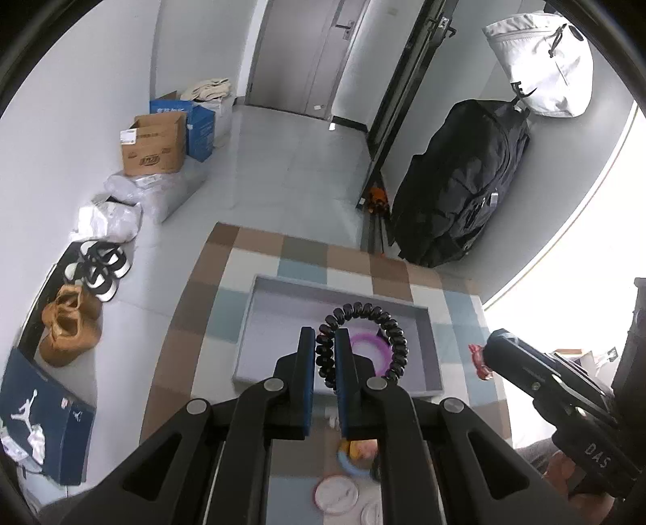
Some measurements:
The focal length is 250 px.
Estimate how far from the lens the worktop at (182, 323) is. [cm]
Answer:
22.5 centimeters
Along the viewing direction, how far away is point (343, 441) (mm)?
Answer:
195 millimeters
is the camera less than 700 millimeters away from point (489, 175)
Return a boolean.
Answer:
True
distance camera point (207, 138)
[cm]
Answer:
106.2 centimeters
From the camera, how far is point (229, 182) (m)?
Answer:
1.086 meters
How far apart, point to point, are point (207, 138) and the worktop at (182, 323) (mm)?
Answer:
1223 millimeters
